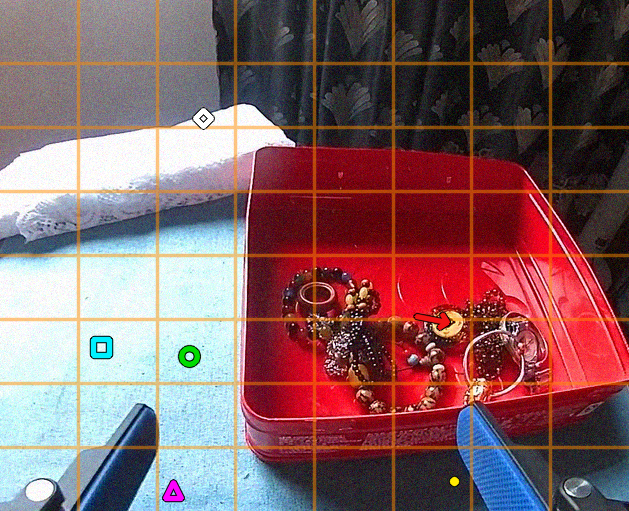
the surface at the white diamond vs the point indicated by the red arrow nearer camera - the point indicated by the red arrow
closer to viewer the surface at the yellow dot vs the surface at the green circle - the surface at the yellow dot
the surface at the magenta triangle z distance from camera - 18.6 cm
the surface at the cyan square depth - 24.7 cm
